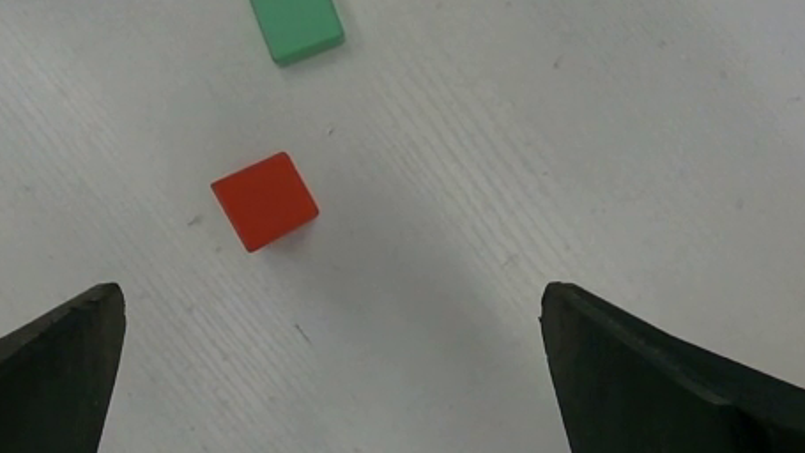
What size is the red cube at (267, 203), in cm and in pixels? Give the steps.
Physical size ≈ 2.9 cm
Endpoints: (247, 167), (284, 233)
Apparent size = √((284 − 247)² + (233 − 167)²) = 76 px
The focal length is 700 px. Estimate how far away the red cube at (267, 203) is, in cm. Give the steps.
Distance from the camera = focal length × physical size ÷ apparent size = 700 × 2.9 ÷ 76 = 26.7 cm
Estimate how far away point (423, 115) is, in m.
0.273
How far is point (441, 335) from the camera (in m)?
0.274
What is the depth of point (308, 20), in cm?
26.3
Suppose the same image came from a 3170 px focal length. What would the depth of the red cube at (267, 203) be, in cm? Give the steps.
Distance from the camera = focal length × physical size ÷ apparent size = 3170 × 2.9 ÷ 76 = 121.0 cm
